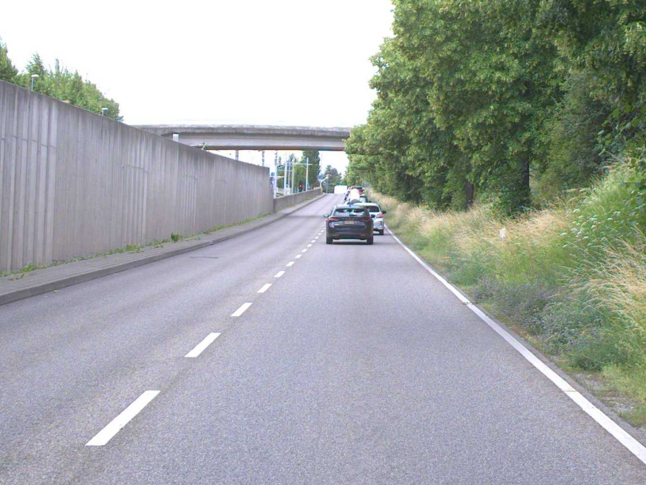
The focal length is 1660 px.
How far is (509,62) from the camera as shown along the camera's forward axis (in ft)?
128

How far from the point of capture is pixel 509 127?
39200 millimetres

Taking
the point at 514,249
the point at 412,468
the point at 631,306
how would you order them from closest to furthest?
1. the point at 412,468
2. the point at 631,306
3. the point at 514,249

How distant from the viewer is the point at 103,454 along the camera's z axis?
33.7 feet

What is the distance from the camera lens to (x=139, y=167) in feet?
143

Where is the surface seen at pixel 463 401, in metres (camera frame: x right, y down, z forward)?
(1.12, 1.25, 13.13)

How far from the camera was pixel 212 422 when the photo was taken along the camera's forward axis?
464 inches

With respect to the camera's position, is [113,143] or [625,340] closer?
[625,340]

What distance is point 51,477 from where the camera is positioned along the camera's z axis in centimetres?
934

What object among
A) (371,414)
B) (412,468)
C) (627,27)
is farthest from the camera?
(627,27)

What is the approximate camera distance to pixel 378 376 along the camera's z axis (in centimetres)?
1486

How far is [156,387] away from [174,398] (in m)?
0.64

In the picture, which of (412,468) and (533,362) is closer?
(412,468)

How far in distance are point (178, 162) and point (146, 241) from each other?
726cm

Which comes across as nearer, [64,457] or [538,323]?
[64,457]

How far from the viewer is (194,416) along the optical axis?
12.2 metres

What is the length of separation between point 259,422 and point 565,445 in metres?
2.27

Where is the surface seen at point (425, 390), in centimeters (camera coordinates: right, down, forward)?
(85, 122, 1376)

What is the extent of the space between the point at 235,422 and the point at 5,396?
7.53 feet

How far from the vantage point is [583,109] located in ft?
114

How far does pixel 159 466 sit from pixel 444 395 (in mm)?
4252

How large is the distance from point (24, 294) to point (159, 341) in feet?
22.3

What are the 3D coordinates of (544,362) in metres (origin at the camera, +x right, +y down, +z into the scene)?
(2.19, 1.18, 16.31)
